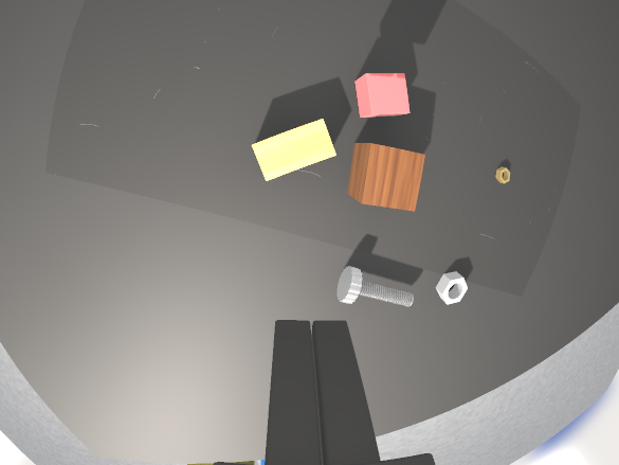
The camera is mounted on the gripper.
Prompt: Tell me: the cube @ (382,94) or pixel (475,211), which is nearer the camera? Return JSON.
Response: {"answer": "cube @ (382,94)"}

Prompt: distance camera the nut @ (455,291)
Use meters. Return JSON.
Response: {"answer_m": 0.250}

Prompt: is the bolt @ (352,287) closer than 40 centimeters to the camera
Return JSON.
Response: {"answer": true}

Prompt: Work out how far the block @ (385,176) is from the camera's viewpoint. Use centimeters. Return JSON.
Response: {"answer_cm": 17.7}

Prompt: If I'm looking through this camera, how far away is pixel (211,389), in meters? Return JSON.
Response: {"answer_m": 0.263}

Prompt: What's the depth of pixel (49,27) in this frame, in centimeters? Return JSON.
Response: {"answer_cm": 13.6}

